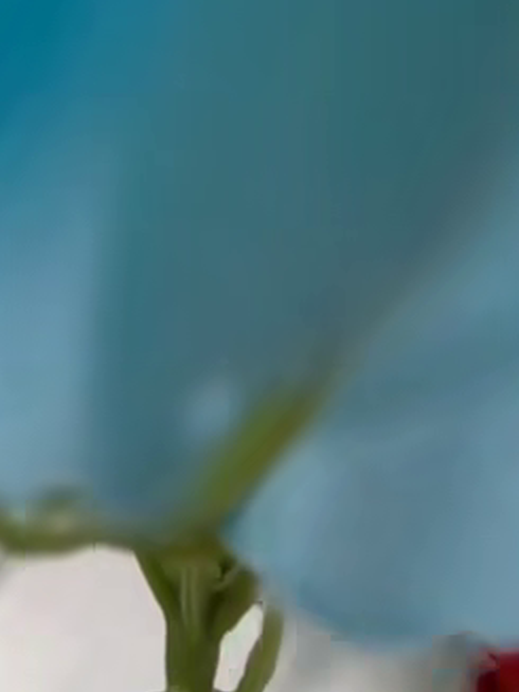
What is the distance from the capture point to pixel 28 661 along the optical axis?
43.1 centimetres

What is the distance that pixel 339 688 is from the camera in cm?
34.5

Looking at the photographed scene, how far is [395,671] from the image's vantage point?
336mm

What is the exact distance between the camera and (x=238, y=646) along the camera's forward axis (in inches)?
14.57

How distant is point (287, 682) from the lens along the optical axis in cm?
35.7

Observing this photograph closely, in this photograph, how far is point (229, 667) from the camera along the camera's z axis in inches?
14.62

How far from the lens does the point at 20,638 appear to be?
1.437 ft

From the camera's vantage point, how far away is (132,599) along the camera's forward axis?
0.41 meters
